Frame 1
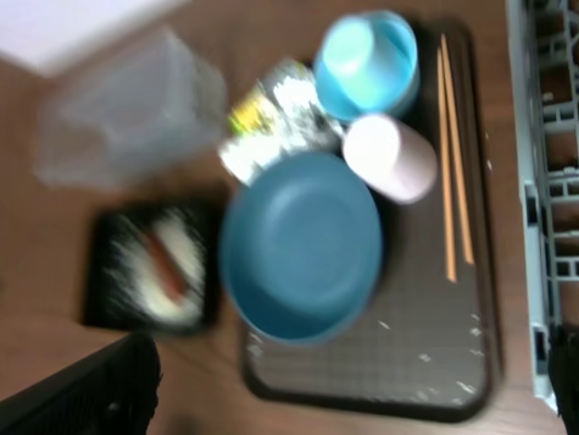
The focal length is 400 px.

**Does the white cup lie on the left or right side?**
Right

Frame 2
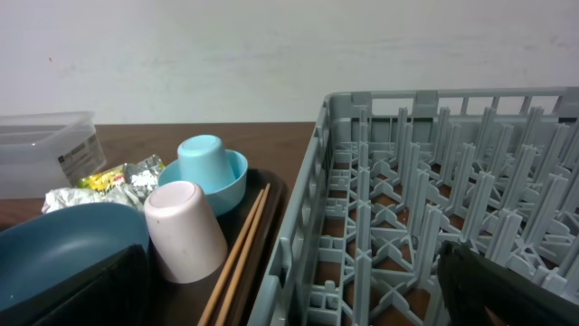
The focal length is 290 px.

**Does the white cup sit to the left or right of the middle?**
Left

